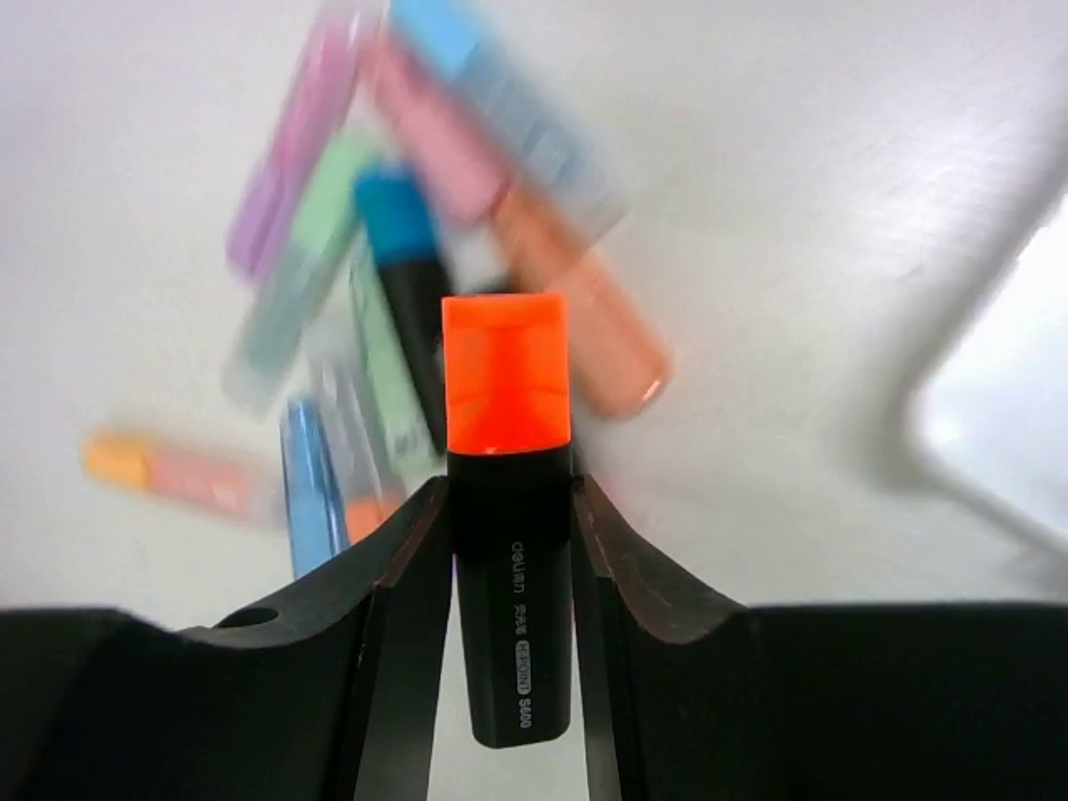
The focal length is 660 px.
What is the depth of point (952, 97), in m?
0.18
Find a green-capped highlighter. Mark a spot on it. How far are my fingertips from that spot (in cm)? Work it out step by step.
Where the fingertips would meet: at (514, 490), depth ≈ 14.9 cm
Green-capped highlighter: at (291, 299), depth ≈ 25.9 cm
Ahead = object depth − fingertip depth = 25.9 − 14.9 = 11.0 cm
Right of the fingertips ≈ -9.2 cm
Down from the fingertips ≈ -6.1 cm
Total distance = √(ahead² + right² + down²) = √(11.0² + (-9.2)² + (-6.1)²) = 15.6 cm
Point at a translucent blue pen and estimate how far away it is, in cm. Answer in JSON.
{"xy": [317, 533], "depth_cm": 25.3}
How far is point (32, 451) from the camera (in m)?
0.34
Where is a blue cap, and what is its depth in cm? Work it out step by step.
Pixel: (391, 201)
Opposite edges: (364, 224), (426, 204)
Size in the image = √((426 − 364)² + (224 − 204)²) = 65 px
Physical size ≈ 2.3 cm
Distance from the camera = focal length × physical size ÷ size in the image = 660 × 2.3 ÷ 65 = 23.4 cm
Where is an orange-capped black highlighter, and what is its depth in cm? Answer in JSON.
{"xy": [506, 341], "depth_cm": 13.3}
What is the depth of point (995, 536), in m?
0.18
